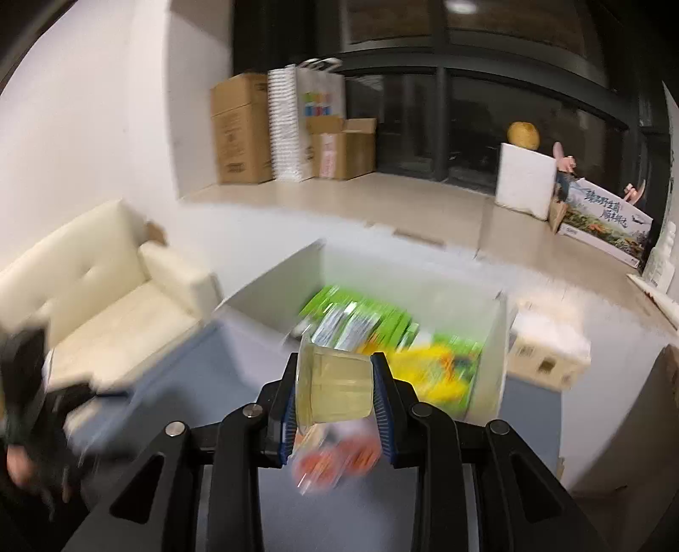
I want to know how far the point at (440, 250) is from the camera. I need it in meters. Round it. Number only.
0.38
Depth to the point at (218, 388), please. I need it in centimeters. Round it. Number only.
31
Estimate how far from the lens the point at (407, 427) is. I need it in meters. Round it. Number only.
0.07
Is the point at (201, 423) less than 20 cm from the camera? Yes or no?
no
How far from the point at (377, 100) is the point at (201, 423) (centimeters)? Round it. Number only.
105
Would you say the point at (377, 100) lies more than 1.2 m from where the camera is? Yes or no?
no
